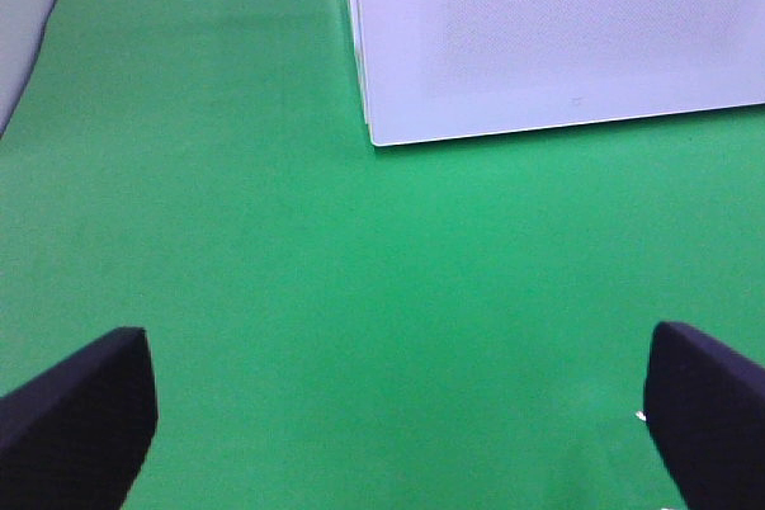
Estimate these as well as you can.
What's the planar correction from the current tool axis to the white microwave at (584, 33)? Right: 150 millimeters / up: 25 millimeters
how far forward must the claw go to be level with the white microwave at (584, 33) 416 millimeters
